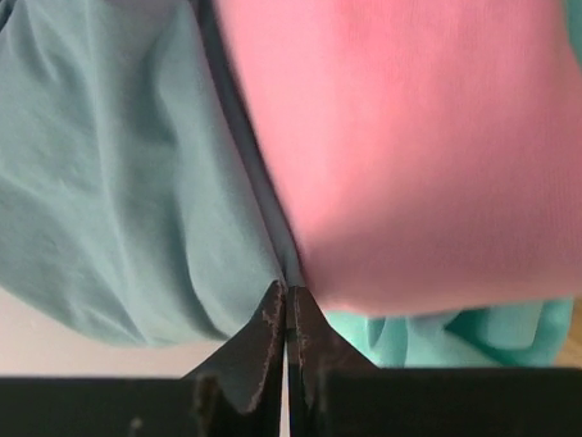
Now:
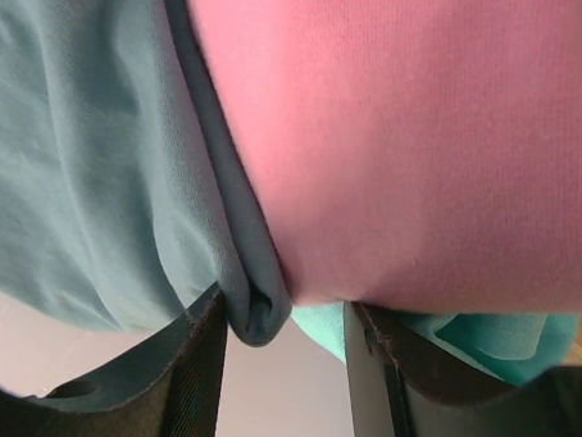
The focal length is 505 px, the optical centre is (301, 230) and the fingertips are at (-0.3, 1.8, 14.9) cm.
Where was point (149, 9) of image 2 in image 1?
[193, 59]
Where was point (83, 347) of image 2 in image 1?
[106, 364]
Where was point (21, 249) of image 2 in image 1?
[53, 267]
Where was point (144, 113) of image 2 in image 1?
[182, 146]
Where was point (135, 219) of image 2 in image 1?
[168, 239]
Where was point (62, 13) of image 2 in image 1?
[115, 61]
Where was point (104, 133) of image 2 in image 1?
[144, 163]
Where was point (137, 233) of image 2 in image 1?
[170, 252]
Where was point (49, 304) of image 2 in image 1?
[76, 319]
